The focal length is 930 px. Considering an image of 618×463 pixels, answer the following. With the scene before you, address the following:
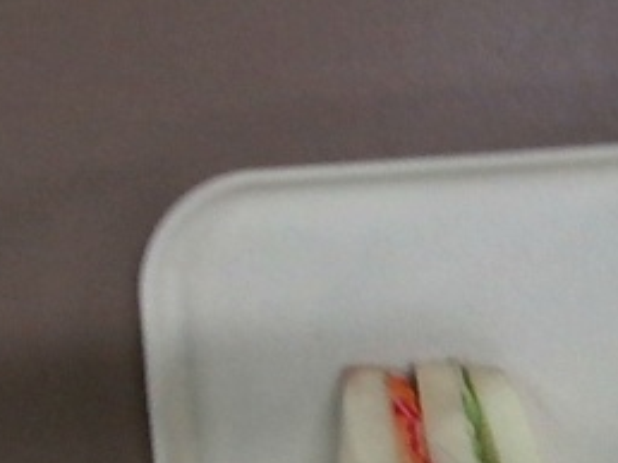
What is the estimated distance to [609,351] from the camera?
26.5 cm

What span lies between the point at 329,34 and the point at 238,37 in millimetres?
26

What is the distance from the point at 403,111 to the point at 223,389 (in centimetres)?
9.6

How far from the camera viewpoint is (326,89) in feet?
0.88

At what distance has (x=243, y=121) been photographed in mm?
270

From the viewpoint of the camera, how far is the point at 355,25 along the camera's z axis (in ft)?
0.88

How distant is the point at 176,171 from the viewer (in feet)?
0.89

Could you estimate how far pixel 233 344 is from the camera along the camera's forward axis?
0.883 feet

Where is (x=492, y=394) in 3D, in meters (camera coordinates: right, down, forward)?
(0.051, 0.045, 0.256)

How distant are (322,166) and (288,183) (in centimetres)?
1.1

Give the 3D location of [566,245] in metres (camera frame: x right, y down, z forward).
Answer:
(0.074, 0.004, 0.265)

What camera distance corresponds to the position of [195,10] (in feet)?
0.88

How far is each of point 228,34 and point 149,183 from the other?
1.91 inches

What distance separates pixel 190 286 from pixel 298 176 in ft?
0.14

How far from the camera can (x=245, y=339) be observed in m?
0.27

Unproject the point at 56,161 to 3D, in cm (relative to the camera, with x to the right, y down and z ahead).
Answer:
(-7.3, -2.0, 27.3)

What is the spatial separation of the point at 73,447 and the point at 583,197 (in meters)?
0.17

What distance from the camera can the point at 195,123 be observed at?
0.887ft
